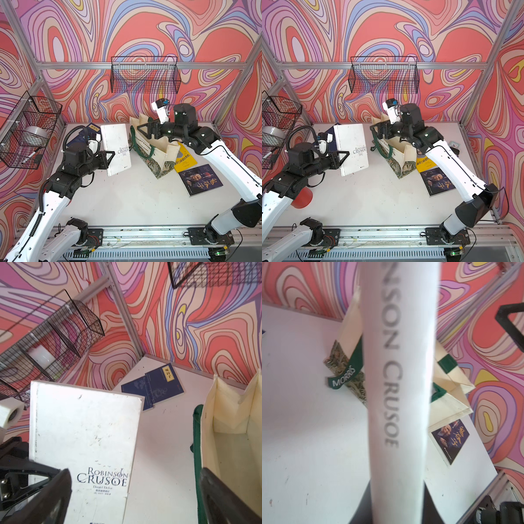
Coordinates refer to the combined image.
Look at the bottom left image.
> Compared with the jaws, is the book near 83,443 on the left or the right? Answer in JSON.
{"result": "left"}
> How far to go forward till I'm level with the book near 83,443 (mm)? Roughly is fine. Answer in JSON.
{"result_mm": 102}
